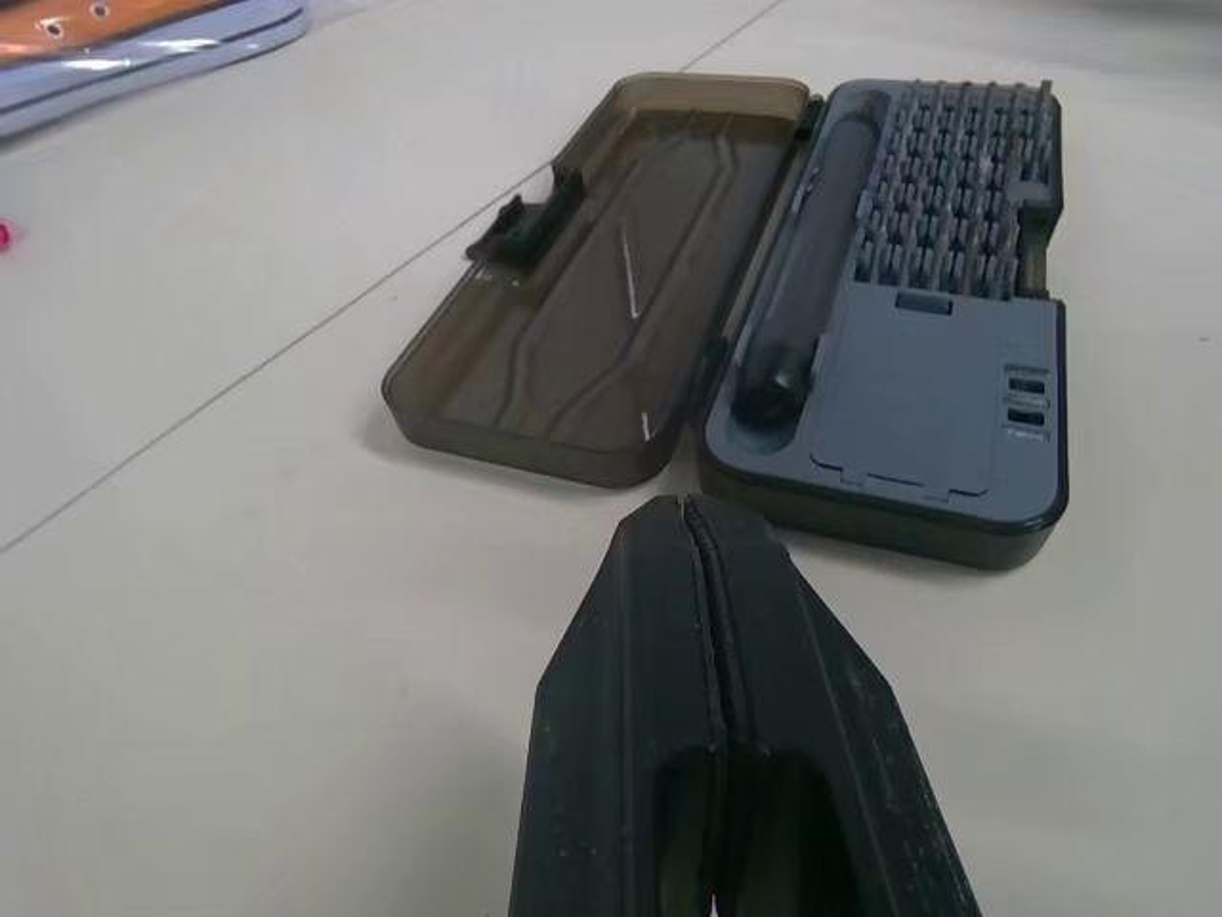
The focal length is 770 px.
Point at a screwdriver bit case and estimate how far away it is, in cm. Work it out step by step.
Pixel: (757, 262)
Edges: (438, 311), (1064, 327)
Size in the image = √((1064 - 438)² + (327 - 311)²) = 626 px
Actual size ≈ 18.0 cm
Depth = focal length × actual size / size in the image = 770 × 18.0 / 626 = 22.1 cm
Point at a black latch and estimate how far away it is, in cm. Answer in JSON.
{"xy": [524, 230], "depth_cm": 26.4}
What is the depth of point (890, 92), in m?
0.280
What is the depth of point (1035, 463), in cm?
16.8
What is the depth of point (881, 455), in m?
0.174
